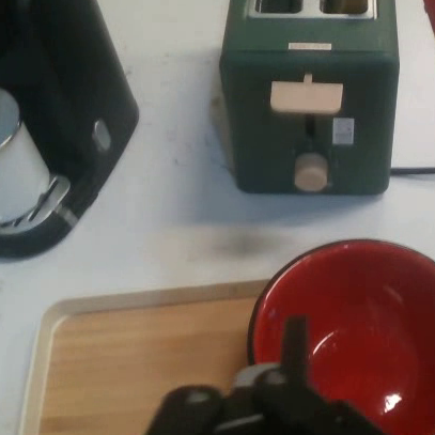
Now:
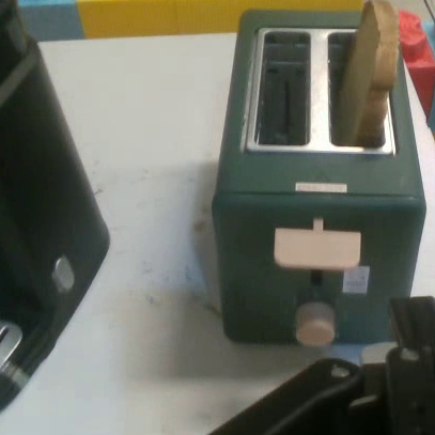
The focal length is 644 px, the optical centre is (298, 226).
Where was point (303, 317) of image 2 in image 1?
[299, 166]
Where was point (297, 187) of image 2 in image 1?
[290, 46]
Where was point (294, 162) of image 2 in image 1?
[288, 26]
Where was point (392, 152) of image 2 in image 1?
[374, 17]
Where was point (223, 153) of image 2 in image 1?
[229, 20]
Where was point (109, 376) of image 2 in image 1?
[143, 220]
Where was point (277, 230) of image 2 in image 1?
[273, 83]
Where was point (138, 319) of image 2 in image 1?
[165, 176]
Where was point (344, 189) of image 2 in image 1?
[329, 47]
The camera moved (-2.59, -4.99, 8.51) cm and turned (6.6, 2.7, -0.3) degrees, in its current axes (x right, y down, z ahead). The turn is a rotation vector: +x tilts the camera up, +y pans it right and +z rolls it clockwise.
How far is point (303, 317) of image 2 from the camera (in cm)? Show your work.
In image 1: (299, 166)
Lens distortion: small
Without the rotation = (299, 166) rotated by (-6.6, -2.7, 0.3) degrees = (269, 240)
Disparity in y = 240 - 317 = -77 px
Pixels from centre = 240 - 226 = 14 px
Depth = (focal length * move down - pixels from centre * move ahead) / disparity = (644 * (-4.99) - 14 * 8.51) / (-77) = (-3213.56 - 119.14) / (-77) = -3332.7 / (-77) = 43.3 cm
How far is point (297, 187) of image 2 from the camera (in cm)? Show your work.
In image 1: (290, 46)
Lens distortion: small
Without the rotation = (290, 46) rotated by (-6.6, -2.7, 0.3) degrees = (261, 123)
Disparity in y = 123 - 187 = -64 px
Pixels from centre = 123 - 226 = -103 px
Depth = (focal length * move down - pixels from centre * move ahead) / disparity = (644 * (-4.99) - (-103) * 8.51) / (-64) = (-3213.56 - (-876.53)) / (-64) = -2337.03 / (-64) = 36.5 cm
